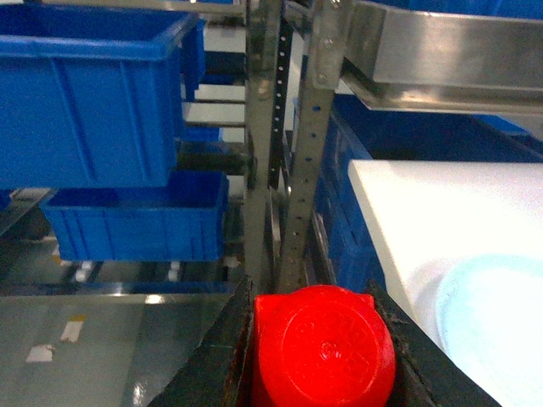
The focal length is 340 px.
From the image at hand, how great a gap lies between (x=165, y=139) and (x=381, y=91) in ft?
0.898

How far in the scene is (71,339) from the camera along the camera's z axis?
98.8cm

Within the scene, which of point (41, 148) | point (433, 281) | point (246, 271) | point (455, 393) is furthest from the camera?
point (246, 271)

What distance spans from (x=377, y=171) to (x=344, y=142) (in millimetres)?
199

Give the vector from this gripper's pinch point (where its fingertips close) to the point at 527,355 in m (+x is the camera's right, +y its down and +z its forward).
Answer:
(0.199, 0.098, 0.179)

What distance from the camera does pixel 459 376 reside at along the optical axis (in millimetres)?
64

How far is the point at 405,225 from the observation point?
1.301ft

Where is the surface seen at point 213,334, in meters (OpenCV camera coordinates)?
(-0.013, 0.027, 0.073)

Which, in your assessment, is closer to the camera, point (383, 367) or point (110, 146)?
point (383, 367)

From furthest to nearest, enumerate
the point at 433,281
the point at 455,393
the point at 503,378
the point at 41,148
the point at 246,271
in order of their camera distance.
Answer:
the point at 246,271 > the point at 41,148 > the point at 433,281 > the point at 503,378 > the point at 455,393

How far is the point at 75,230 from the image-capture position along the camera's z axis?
0.830m

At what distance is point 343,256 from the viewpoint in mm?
697

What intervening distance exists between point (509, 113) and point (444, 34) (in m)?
0.154

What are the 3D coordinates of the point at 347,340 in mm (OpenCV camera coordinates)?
(15, 27, 70)

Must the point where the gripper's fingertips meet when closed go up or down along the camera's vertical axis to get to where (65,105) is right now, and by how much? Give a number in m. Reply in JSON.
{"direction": "up", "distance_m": 0.136}

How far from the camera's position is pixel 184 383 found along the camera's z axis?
6.2 centimetres

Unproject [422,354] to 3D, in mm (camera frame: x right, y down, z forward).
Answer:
(29, 29, 68)

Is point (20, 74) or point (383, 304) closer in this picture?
point (383, 304)

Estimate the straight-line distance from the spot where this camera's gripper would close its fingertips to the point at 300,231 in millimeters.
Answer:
648

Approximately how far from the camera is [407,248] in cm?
36.5

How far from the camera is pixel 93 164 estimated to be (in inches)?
16.31

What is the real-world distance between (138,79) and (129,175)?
0.405ft

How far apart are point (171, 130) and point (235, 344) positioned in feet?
1.356

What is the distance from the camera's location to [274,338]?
0.231 feet

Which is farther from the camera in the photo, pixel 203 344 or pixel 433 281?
pixel 433 281

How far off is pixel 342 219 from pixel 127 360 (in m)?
0.729

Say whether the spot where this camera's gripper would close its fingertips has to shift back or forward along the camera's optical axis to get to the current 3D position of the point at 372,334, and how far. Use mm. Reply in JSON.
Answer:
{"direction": "back", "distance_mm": 31}
